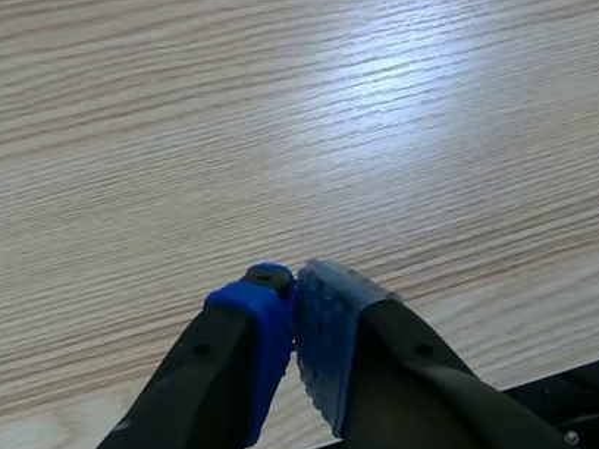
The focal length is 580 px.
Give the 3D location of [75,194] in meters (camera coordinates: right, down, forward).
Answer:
(-0.079, -0.011, 0.198)

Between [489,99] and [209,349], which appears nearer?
[209,349]

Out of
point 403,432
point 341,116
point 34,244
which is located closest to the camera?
point 403,432

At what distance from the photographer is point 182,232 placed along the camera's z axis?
19.8 cm

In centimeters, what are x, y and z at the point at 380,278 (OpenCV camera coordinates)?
(2.8, 1.9, 20.0)

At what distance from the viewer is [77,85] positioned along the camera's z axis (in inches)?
8.25

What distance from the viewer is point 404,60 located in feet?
0.735

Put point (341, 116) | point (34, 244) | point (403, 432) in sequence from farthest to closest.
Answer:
point (341, 116)
point (34, 244)
point (403, 432)

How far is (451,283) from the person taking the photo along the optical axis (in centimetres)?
20.2

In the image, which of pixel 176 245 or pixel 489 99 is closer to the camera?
pixel 176 245

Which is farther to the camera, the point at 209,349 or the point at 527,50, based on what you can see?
the point at 527,50

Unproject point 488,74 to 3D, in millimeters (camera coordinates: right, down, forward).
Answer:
(70, -56, 225)

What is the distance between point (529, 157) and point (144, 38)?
0.148 metres

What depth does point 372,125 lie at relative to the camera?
0.216 metres

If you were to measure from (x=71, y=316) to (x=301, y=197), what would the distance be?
89mm

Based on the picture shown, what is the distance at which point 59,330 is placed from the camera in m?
0.185

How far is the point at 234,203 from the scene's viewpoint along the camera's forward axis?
0.665 ft

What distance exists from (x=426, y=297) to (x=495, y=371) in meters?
0.033

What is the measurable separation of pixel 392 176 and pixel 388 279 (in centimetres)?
3.7

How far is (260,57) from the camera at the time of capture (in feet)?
0.719

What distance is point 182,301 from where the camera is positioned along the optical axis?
192 mm

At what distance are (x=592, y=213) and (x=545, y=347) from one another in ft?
0.170

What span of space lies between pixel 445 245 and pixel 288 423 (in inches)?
3.20
